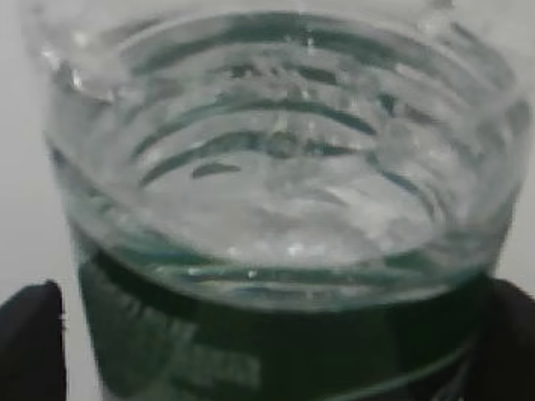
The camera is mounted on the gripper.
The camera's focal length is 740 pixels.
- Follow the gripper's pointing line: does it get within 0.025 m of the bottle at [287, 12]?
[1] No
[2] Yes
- [2] Yes
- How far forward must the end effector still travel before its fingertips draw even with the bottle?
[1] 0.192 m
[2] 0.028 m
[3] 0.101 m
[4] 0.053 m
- [1] 0.192 m
